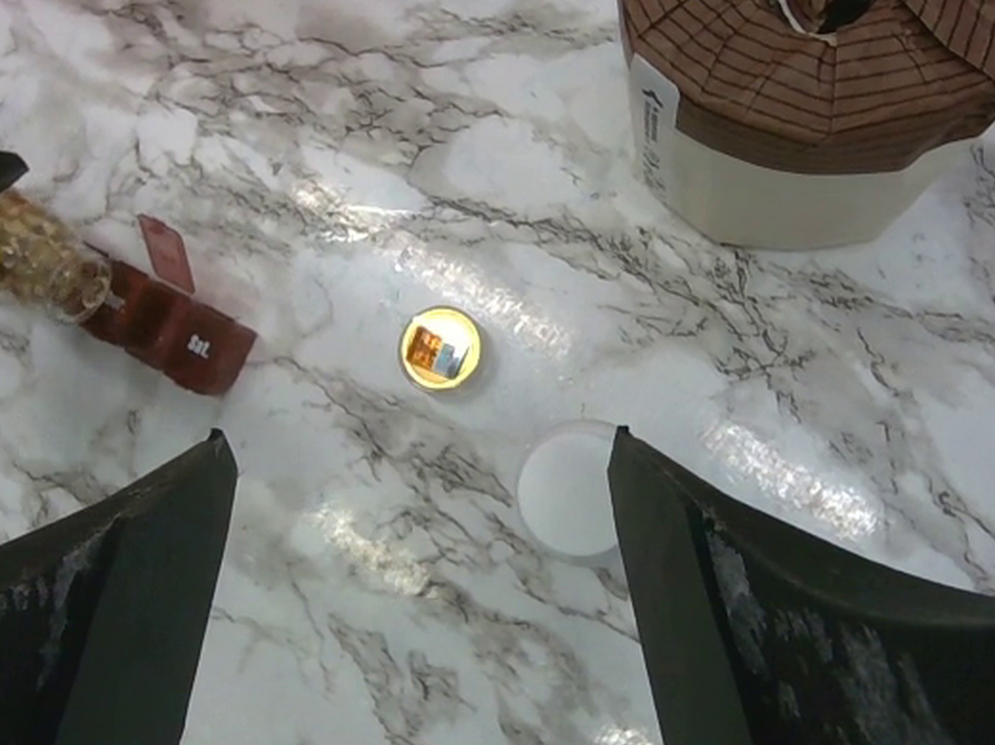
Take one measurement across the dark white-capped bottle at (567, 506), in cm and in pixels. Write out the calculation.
True size ≈ 4.4 cm
Opposite edges: (565, 423), (569, 562)
Size in pixels = √((569 − 565)² + (562 − 423)²) = 139 px
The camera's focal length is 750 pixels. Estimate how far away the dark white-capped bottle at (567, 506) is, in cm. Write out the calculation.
Depth = focal length × true size / size in pixels = 750 × 4.4 / 139 = 23.7 cm
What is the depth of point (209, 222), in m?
0.394
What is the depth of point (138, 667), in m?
0.103
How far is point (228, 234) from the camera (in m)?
0.390
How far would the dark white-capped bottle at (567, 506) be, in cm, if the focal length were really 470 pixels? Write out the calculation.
Depth = focal length × true size / size in pixels = 470 × 4.4 / 139 = 14.9 cm
